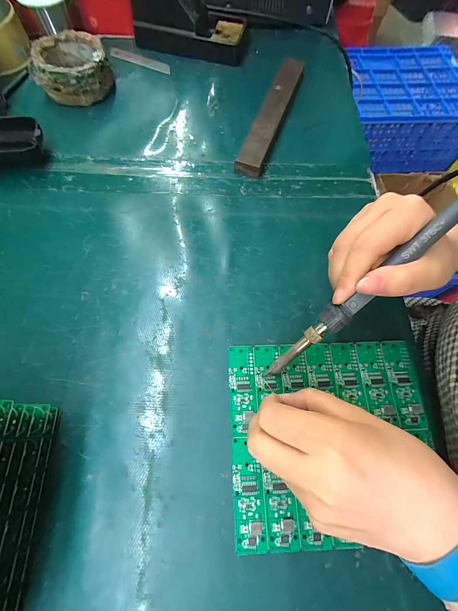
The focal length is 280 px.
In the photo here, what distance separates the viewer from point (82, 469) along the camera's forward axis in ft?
0.684

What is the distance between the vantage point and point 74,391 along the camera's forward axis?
0.753 feet

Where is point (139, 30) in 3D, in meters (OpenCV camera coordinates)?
(-0.122, -0.375, 0.384)

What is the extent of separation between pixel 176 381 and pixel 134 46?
466mm

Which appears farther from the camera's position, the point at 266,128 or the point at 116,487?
the point at 266,128

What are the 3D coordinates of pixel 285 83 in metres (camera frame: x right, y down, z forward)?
(0.074, -0.291, 0.369)

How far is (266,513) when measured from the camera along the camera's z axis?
192 mm

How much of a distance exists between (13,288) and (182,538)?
0.833 ft

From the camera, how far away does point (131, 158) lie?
325mm

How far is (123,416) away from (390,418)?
0.208 m

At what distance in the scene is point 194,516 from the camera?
199mm

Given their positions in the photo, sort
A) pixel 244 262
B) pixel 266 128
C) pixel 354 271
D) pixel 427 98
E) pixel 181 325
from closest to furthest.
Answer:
1. pixel 354 271
2. pixel 181 325
3. pixel 244 262
4. pixel 266 128
5. pixel 427 98

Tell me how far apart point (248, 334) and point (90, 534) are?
0.184 metres

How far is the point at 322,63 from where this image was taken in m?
0.399

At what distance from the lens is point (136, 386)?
0.233 meters

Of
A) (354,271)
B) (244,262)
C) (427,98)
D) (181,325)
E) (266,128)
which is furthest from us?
(427,98)

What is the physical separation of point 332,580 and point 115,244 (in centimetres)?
32.1

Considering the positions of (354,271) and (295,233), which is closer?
(354,271)

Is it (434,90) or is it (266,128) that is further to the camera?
(434,90)

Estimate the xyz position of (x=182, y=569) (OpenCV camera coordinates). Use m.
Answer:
(-0.031, 0.178, 0.190)

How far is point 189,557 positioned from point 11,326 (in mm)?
232

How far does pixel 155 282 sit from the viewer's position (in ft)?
0.888

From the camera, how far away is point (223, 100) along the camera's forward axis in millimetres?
368
